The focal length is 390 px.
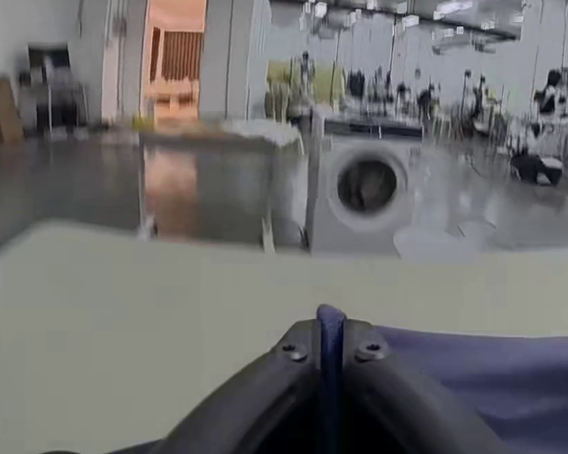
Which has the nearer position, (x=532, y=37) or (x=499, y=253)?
(x=499, y=253)

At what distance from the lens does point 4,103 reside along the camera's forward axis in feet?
13.857

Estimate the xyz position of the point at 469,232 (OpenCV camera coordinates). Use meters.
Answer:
(1.491, 0.083, 2.915)

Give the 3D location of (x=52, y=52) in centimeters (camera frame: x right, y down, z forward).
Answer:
(-351.3, -236.9, 472.1)

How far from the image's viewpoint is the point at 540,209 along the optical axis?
348.7 centimetres

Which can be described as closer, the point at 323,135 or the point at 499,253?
the point at 499,253

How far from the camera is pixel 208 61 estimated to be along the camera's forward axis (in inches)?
251.18

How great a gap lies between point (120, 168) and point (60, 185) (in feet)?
2.795

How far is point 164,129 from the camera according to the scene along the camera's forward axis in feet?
6.524

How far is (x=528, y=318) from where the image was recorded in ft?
2.549

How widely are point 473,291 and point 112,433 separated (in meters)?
0.842

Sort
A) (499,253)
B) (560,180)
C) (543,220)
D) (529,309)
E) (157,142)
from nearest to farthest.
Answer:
1. (529,309)
2. (499,253)
3. (157,142)
4. (543,220)
5. (560,180)

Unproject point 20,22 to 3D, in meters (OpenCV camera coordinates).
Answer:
(-3.913, -2.659, 4.246)

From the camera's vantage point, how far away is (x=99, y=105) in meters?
5.849

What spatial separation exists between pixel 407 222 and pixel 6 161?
13.760 feet

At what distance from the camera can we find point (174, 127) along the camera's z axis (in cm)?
204.4

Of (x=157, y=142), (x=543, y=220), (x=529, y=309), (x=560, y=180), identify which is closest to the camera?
(x=529, y=309)

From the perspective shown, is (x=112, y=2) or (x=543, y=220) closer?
(x=543, y=220)

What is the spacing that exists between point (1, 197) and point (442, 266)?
3314 mm

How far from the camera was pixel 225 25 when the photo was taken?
6154mm

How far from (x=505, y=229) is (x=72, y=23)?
684.0 centimetres

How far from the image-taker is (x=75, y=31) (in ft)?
17.583

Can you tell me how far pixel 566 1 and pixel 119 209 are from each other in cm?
802.3
